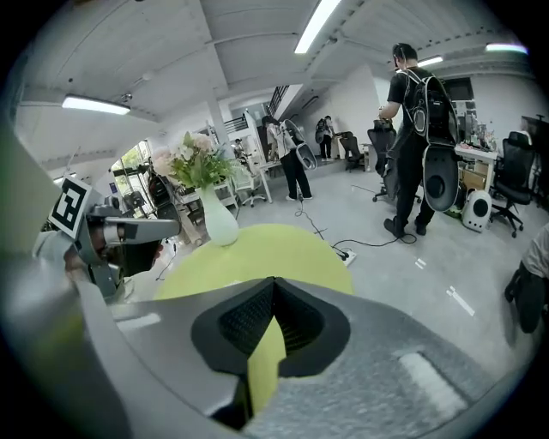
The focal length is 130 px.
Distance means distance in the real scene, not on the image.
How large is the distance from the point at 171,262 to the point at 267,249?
2255mm

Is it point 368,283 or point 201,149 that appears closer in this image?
point 201,149

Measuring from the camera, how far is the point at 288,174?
2.21 m

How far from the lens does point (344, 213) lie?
1580 millimetres

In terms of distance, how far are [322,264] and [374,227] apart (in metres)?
1.34

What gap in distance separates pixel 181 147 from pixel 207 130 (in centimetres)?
286.0

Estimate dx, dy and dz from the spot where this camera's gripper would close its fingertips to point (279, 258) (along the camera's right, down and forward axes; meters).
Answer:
(0.021, 0.050, 0.205)

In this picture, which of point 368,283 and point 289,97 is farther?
point 289,97

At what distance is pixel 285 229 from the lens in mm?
416

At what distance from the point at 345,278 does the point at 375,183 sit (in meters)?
2.69

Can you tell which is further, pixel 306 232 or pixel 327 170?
pixel 327 170

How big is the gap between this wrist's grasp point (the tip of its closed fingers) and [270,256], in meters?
0.22

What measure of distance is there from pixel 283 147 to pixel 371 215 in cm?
171.6

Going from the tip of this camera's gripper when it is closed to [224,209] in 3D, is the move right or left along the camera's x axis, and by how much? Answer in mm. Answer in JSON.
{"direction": "left", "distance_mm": 148}

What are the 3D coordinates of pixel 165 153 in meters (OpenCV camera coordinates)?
(-0.258, -0.152, 0.240)

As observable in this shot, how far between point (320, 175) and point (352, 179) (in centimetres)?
97.6

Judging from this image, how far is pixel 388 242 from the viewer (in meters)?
0.96

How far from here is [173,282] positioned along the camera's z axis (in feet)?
1.01

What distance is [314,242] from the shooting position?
1.081ft

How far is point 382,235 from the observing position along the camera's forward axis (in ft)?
3.48

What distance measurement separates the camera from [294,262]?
0.29 m

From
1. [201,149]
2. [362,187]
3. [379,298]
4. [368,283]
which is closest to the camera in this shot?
[201,149]

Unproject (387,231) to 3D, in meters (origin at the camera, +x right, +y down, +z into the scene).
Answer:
(1.156, 0.147, 1.074)

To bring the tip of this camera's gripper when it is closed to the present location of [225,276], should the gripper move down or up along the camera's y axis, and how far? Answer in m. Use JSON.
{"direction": "down", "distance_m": 0.095}

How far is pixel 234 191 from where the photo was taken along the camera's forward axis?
10.247 ft

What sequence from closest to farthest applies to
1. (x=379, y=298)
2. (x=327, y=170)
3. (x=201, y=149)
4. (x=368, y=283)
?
(x=201, y=149) → (x=379, y=298) → (x=368, y=283) → (x=327, y=170)

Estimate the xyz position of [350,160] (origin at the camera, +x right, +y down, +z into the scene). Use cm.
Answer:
(213.0, -154.8, 314.3)
